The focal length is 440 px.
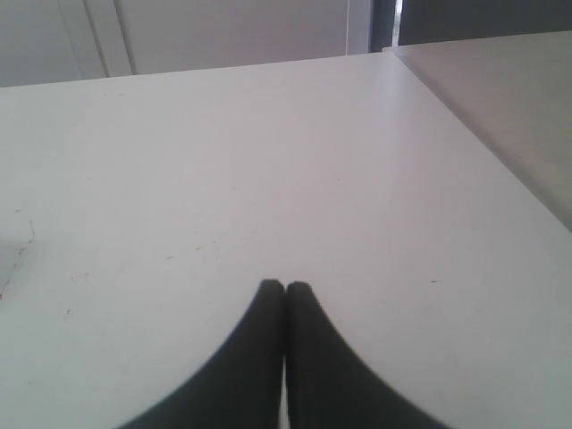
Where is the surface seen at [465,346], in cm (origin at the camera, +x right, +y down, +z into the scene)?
(11.7, 9.7, 28.8)

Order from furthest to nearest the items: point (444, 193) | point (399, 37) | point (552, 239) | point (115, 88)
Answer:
point (399, 37), point (115, 88), point (444, 193), point (552, 239)

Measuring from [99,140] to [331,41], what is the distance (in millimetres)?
761

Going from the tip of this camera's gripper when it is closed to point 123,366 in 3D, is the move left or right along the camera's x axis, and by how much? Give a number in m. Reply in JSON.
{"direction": "left", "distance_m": 0.105}

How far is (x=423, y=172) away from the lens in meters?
0.46

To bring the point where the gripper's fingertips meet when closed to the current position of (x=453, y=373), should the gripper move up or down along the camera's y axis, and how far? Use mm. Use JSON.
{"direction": "down", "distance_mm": 76}

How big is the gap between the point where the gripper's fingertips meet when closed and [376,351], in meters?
0.19

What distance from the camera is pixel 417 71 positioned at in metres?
0.67

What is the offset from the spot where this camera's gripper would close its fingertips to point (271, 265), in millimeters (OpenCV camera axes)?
(-11, 24, 238)

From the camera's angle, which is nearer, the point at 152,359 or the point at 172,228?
the point at 152,359

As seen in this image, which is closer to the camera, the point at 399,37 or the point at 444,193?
the point at 444,193

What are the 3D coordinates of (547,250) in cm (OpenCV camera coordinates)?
(21.1, 4.3, 35.8)

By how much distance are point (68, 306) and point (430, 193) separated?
0.33m

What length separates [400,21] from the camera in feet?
3.59

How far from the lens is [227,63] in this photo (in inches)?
45.78

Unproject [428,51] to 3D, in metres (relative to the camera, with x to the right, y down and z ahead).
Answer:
(0.233, -0.236, 0.720)

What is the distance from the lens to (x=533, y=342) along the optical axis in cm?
28.9

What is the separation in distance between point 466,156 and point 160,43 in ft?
2.95

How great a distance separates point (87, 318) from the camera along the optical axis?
12.88 inches

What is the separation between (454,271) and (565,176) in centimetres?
18.9

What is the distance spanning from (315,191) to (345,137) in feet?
0.38

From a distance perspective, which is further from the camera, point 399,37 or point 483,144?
point 399,37

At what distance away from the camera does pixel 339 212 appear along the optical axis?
40.8 centimetres

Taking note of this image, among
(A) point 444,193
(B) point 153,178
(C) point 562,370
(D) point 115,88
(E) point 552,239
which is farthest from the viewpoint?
(D) point 115,88

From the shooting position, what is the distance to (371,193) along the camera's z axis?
42.9cm

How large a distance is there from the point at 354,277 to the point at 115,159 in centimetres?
32.1

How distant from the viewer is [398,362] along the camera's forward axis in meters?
0.28
